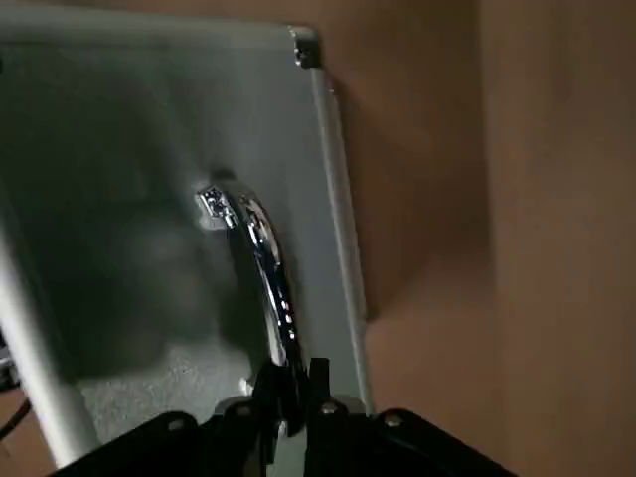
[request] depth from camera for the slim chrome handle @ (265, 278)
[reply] approx. 141 mm
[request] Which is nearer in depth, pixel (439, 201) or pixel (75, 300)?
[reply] pixel (75, 300)
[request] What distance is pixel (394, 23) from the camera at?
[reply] approx. 304 mm
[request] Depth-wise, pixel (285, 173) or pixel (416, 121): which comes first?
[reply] pixel (285, 173)
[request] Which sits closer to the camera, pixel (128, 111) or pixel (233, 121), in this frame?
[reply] pixel (128, 111)
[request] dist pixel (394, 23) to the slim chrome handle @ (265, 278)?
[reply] approx. 260 mm
